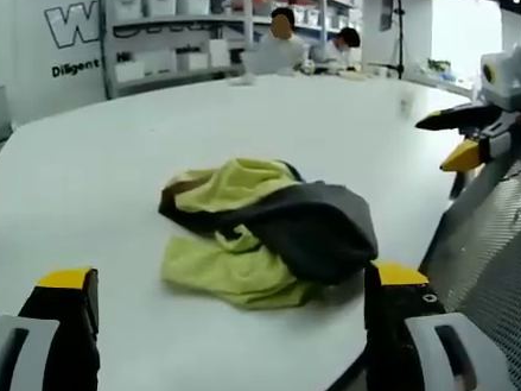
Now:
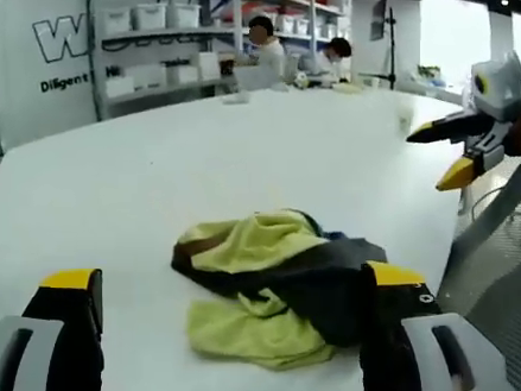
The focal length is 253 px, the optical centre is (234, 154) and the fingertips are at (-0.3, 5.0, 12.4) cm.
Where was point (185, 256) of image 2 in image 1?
[170, 197]
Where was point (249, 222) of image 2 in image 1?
[231, 164]
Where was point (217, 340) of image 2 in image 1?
[187, 271]
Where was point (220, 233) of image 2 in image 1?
[205, 176]
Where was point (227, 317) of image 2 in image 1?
[200, 252]
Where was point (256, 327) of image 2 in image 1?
[227, 261]
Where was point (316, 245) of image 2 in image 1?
[291, 185]
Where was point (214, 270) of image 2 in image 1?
[195, 210]
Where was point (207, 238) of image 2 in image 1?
[192, 180]
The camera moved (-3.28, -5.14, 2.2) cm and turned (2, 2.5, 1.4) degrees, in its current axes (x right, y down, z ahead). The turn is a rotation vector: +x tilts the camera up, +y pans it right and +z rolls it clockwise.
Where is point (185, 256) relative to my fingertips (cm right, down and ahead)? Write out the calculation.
In image 1: (170, 197)
Lens distortion: too large to triangulate
Estimated depth ≈ 27.1 cm
Right of the camera ≈ -5.7 cm
Down from the camera ≈ 11.8 cm
From the fingertips = (right, down, depth) − fingertips = (-5.7, 11.8, 27.1) − (-0.3, 5.0, 12.4) = (-5.4, 6.8, 14.7) cm
Between the fingers? no
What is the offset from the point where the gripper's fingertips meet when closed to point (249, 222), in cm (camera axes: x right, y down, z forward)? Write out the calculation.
In image 1: (231, 164)
Lens distortion: small
With the camera's turn undone = (231, 164) rotated by (-2, -2.5, -1.4) degrees = (220, 173)
Shift in y = 173 − 222 = -49 px
Pixels from centre = 173 − 154 = 19 px
Depth = (focal length × move down − pixels from centre × move ahead) ÷ shift = (253 × (-5.14) − 19 × 2.2) ÷ (-49) = (-1300.42 − 41.8) ÷ (-49) = -1342.22 ÷ (-49) = 27.4 cm
Right of the camera ≈ 1.6 cm
Down from the camera ≈ 7.6 cm
From the fingertips = (right, down, depth) − fingertips = (1.6, 7.6, 27.4) − (-0.3, 5.0, 12.4) = (1.9, 2.6, 15.0) cm
Between the fingers? no
